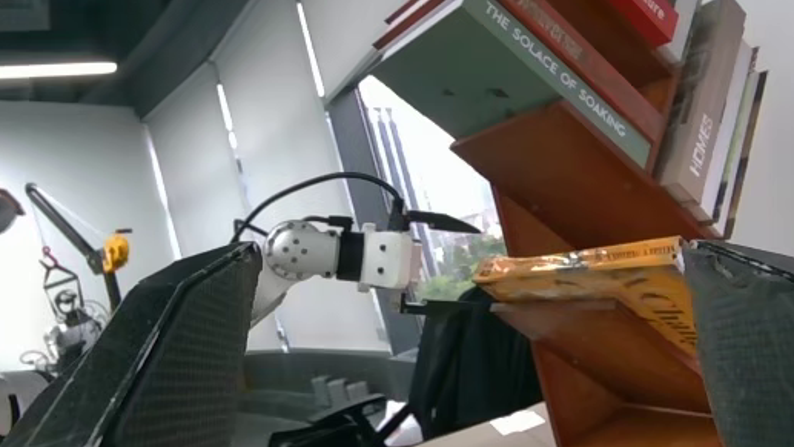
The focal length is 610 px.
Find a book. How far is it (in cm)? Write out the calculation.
Position in the image: (710, 62)
Endpoints: (676, 94), (723, 106)
Span in pixels = sqrt((723 - 676)^2 + (106 - 94)^2) = 49 px
Real span: about 4.3 cm
Depth = focal length * real span / span in pixels = 610 * 4.3 / 49 = 53.5 cm
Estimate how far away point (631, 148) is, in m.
0.483
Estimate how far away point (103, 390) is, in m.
0.061
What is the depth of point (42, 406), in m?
0.063
